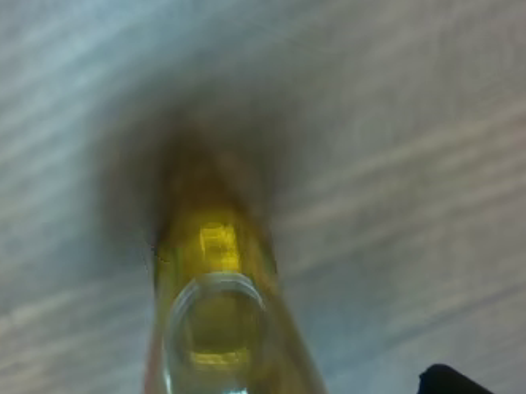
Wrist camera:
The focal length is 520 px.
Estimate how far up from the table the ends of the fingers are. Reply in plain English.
I'd estimate 10.3 cm.
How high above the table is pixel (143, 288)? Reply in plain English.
Its height is 0.0 cm.
